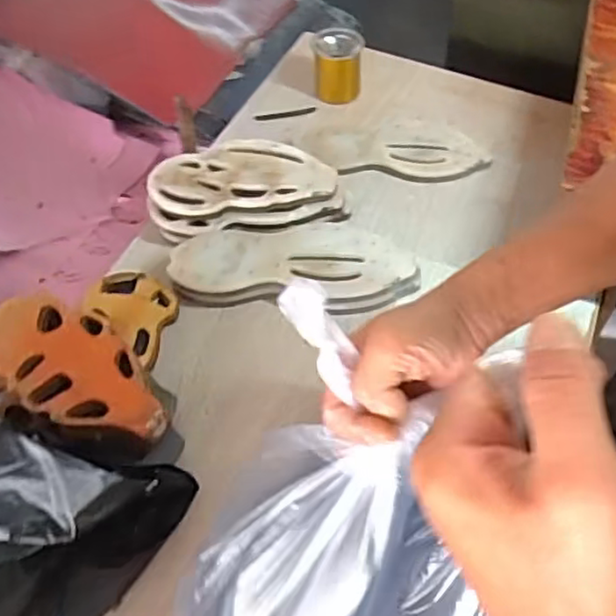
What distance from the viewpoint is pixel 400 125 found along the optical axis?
92.8cm

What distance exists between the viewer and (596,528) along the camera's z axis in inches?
8.17

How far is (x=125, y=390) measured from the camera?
64.5 centimetres

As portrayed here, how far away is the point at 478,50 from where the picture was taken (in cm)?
110.1

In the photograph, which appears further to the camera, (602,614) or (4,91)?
(4,91)

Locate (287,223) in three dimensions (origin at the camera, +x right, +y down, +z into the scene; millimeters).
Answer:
(-23, -109, 833)

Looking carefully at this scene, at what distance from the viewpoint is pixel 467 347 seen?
0.431 m

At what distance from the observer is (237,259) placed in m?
0.784

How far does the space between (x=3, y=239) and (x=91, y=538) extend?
1.162 m

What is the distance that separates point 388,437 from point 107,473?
0.304 m

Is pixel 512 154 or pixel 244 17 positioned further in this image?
pixel 244 17

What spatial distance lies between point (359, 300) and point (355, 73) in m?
0.409

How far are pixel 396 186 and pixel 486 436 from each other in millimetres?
684

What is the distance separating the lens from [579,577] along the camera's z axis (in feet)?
0.705

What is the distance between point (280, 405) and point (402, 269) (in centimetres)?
20.1

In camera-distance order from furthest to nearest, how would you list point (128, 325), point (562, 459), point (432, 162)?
point (432, 162)
point (128, 325)
point (562, 459)

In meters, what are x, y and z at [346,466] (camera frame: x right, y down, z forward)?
(0.026, 0.095, 0.425)

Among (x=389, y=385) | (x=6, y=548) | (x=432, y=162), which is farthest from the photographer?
(x=432, y=162)

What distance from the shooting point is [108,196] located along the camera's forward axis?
165.4 cm

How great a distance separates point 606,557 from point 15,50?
1880mm

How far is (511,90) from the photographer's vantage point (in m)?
0.985

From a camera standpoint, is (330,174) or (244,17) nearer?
(330,174)

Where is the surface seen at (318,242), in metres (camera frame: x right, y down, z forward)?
(0.016, -0.081, 0.790)
